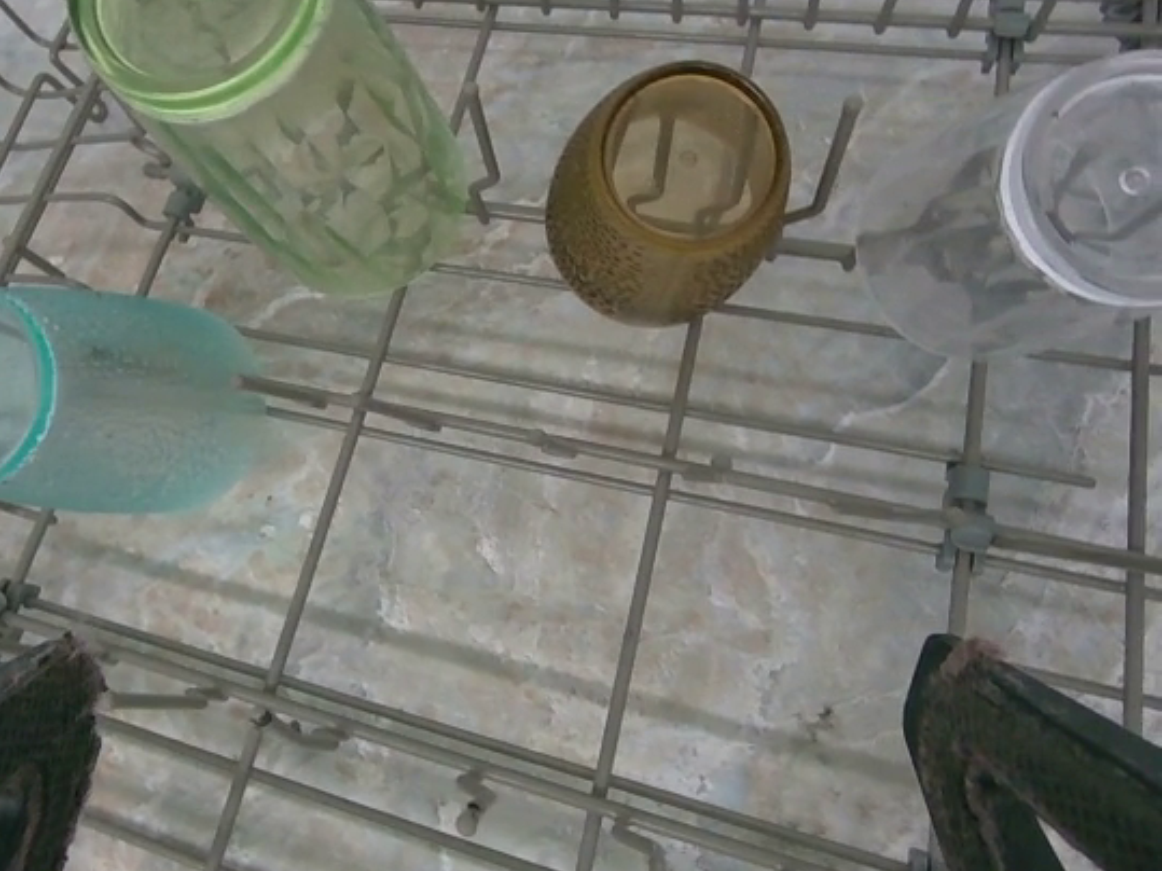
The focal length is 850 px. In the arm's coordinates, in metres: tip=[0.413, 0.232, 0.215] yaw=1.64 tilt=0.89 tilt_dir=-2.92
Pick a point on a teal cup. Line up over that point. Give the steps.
Teal cup: at (63, 399)
Going straight down, the gripper lands at: (615, 730)
Error right in the picture ≈ -0.131 m
Error up in the picture ≈ 0.078 m
Picture right, in the arm's axes = (cos(yaw), sin(yaw)) = (cos(1.64), sin(1.64)) = (-0.069, 0.998)
Picture up, in the arm's axes = (-sin(yaw), cos(yaw)) = (-0.998, -0.069)
Move = error right × picture right + error up × picture up = -0.131 × (-0.069, 0.998) + 0.078 × (-0.998, -0.069) = (-0.069, -0.136) m
Target = tip + move = (0.413, 0.232) + (-0.069, -0.136) = (0.344, 0.096) m
Length of the move = √((-0.069)² + (-0.136)²) = 0.153 m
Already lined up (within 0.02 m)? 0.153 ≥ 0.02, so no
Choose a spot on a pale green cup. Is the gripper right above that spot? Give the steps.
Pale green cup: at (289, 65)
Going straight down, the gripper lands at: (615, 730)
Error right in the picture ≈ -0.054 m
Error up in the picture ≈ 0.136 m
Picture right, in the arm's axes = (cos(yaw), sin(yaw)) = (cos(1.64), sin(1.64)) = (-0.069, 0.998)
Picture up, in the arm's axes = (-sin(yaw), cos(yaw)) = (-0.998, -0.069)
Move = error right × picture right + error up × picture up = -0.054 × (-0.069, 0.998) + 0.136 × (-0.998, -0.069) = (-0.132, -0.063) m
Target = tip + move = (0.413, 0.232) + (-0.132, -0.063) = (0.281, 0.169) m
Length of the move = √((-0.132)² + (-0.063)²) = 0.146 m
Lined up (within 0.02 m)? 0.146 ≥ 0.02, so no
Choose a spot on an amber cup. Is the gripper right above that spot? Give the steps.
Amber cup: at (671, 188)
Going straight down, the gripper lands at: (615, 730)
Error right in the picture ≈ 0.030 m
Error up in the picture ≈ 0.123 m
Picture right, in the arm's axes = (cos(yaw), sin(yaw)) = (cos(1.64), sin(1.64)) = (-0.069, 0.998)
Picture up, in the arm's axes = (-sin(yaw), cos(yaw)) = (-0.998, -0.069)
Move = error right × picture right + error up × picture up = 0.030 × (-0.069, 0.998) + 0.123 × (-0.998, -0.069) = (-0.125, 0.021) m
Target = tip + move = (0.413, 0.232) + (-0.125, 0.021) = (0.288, 0.253) m
Length of the move = √((-0.125)² + 0.021²) = 0.127 m
Lined up (within 0.02 m)? 0.127 ≥ 0.02, so no
